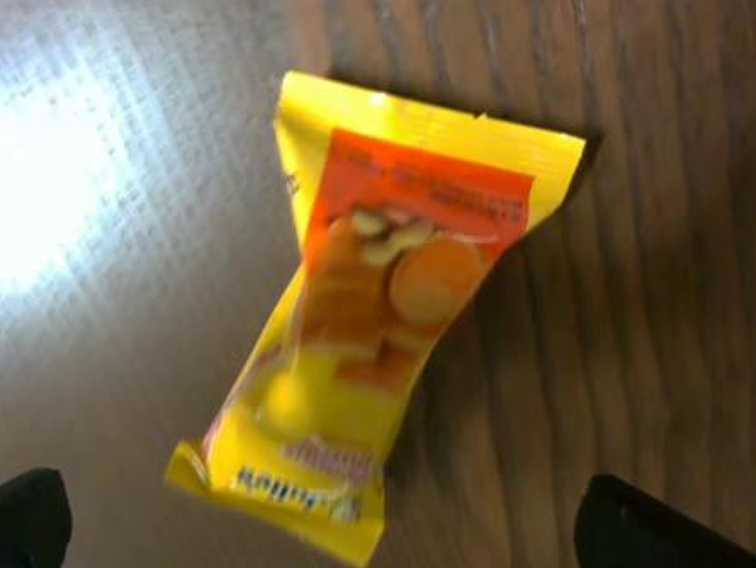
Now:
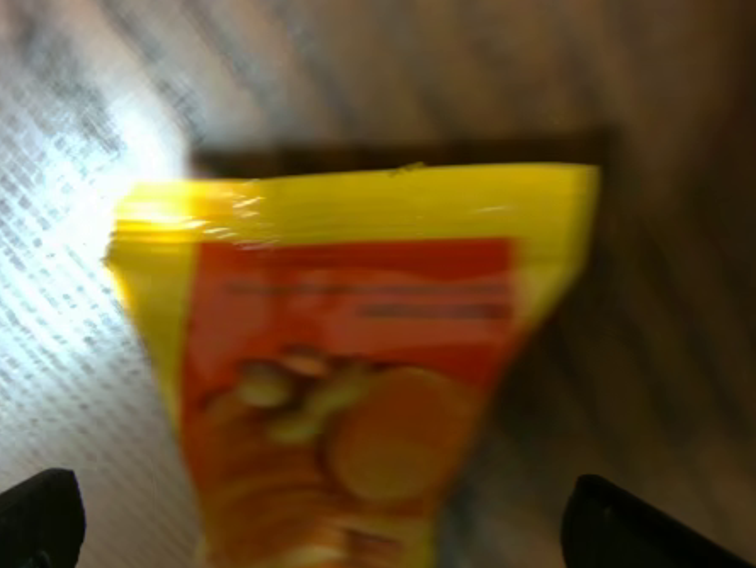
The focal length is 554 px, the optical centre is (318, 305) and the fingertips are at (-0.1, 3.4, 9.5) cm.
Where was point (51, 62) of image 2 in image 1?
out of view
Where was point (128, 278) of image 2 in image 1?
[288, 132]
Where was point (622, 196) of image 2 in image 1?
[594, 175]
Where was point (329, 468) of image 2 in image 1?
[388, 288]
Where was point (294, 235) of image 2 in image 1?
[401, 138]
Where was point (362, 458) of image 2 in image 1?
[410, 286]
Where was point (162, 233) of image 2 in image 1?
[315, 110]
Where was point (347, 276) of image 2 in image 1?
[429, 172]
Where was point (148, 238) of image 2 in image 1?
[306, 111]
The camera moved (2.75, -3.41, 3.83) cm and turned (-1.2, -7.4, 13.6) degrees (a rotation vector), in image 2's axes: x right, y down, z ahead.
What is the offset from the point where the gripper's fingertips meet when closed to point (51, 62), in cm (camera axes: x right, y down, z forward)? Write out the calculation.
Match in image 1: out of view, so can't triangulate
Estimated depth ≈ 8.9 cm
Right of the camera = (x − centre x) × depth ÷ focal length = (51 − 318) × 8.9 ÷ 554 = -4.3 cm
Down from the camera = (y − centre y) × depth ÷ focal length = (62 − 305) × 8.9 ÷ 554 = -3.9 cm
From the fingertips = (right, down, depth) − fingertips = (-4.3, -3.9, 8.9) − (-0.1, 3.4, 9.5) = (-4.2, -7.3, -0.6) cm
Between the fingers? no
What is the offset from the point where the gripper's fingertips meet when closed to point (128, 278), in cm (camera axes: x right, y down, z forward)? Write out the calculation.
Match in image 1: (288, 132)
Lens distortion: small
Without the rotation = (288, 132) rotated by (1.2, 7.4, -13.6) degrees = (318, 123)
Shift in x = 318 − 128 = 190 px
Pixels from centre = 318 − 318 = 0 px
Depth = (focal length × move right − pixels from centre × move ahead) ÷ shift = (554 × 2.75 − 0 × 3.83) ÷ 190 = (1523.5 − 0) ÷ 190 = 1523.5 ÷ 190 = 8.0 cm
Right of the camera = (x − centre x) × depth ÷ focal length = (128 − 318) × 8.0 ÷ 554 = -2.7 cm
Down from the camera = (y − centre y) × depth ÷ focal length = (278 − 305) × 8.0 ÷ 554 = -0.4 cm
From the fingertips = (right, down, depth) − fingertips = (-2.7, -0.4, 8.0) − (-0.1, 3.4, 9.5) = (-2.6, -3.8, -1.5) cm
Between the fingers? no
